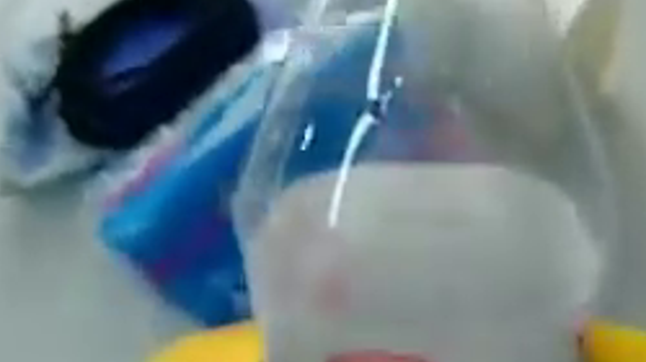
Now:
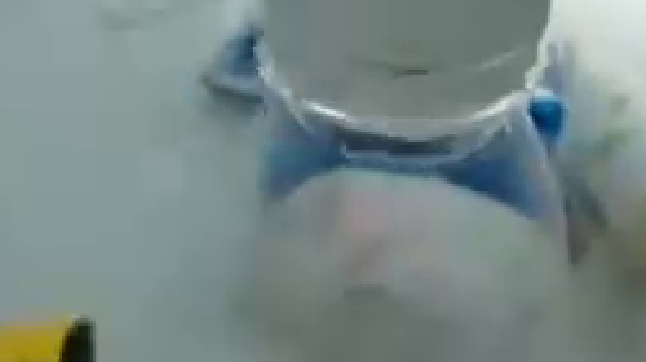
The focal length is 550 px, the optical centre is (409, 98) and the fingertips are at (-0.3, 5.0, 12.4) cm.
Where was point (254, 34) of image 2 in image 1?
[37, 94]
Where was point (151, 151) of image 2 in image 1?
out of view
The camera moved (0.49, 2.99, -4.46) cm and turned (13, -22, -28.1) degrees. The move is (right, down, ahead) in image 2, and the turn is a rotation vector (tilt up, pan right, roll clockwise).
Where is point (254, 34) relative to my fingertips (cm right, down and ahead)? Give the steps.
In image 1: (37, 94)
Lens distortion: too large to triangulate
Estimated depth ≈ 32.5 cm
Right of the camera ≈ -9.5 cm
Down from the camera ≈ -3.9 cm
Offset = (right, down, depth) - fingertips = (-9.5, -3.9, 32.5) - (-0.3, 5.0, 12.4) = (-9.2, -8.9, 20.1) cm
Between the fingers? no
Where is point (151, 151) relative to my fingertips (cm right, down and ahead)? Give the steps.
In image 1: out of view, so can't triangulate
Estimated depth ≈ 26.9 cm
Right of the camera ≈ -13.8 cm
Down from the camera ≈ 2.8 cm
Offset = (right, down, depth) - fingertips = (-13.8, 2.8, 26.9) - (-0.3, 5.0, 12.4) = (-13.5, -2.2, 14.5) cm
Between the fingers? no
